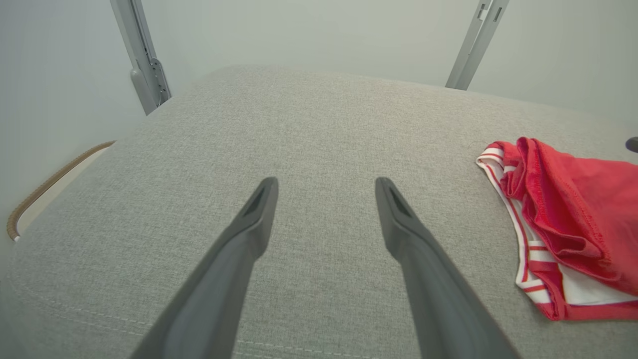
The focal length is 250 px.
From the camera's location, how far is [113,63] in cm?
61.3

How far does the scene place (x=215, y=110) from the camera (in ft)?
1.085

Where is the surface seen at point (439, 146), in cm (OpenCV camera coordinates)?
(14.8, -3.0, 29.5)

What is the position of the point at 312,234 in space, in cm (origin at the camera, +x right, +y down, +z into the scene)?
(-0.5, 5.3, 20.4)

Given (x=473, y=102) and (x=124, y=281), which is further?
(x=473, y=102)

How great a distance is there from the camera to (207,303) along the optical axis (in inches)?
2.29

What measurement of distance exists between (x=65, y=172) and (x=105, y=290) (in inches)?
19.74

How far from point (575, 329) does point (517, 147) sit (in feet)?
0.549

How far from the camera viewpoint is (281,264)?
0.188 meters

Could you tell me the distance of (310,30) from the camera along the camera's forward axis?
0.721 metres

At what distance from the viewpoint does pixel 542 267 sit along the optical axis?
18.8 centimetres

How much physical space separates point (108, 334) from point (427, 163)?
0.318 m

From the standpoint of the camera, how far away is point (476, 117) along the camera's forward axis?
362 mm

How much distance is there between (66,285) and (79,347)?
0.154 feet

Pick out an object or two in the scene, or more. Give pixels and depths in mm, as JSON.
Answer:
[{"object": "garment", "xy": [573, 210], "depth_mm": 185}]

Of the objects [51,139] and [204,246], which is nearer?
[204,246]

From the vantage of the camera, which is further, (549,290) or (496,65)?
(496,65)

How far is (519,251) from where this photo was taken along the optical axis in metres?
0.204
